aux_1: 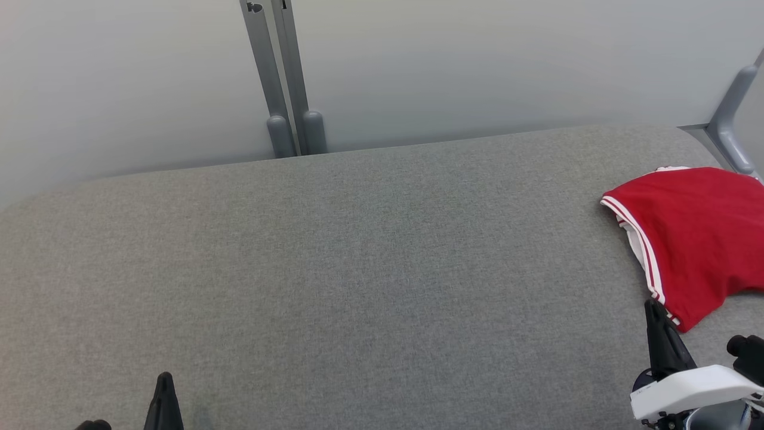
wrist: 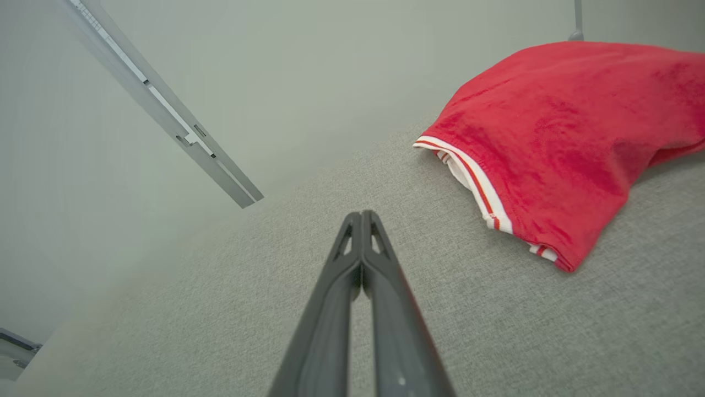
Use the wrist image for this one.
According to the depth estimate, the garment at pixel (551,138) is 205 millimeters from the camera.
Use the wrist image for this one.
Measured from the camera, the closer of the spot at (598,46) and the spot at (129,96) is the spot at (598,46).
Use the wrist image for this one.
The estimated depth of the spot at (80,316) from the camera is 490 millimeters.
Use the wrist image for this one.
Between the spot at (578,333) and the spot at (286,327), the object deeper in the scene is the spot at (286,327).
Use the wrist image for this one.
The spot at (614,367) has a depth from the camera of 128 millimeters.
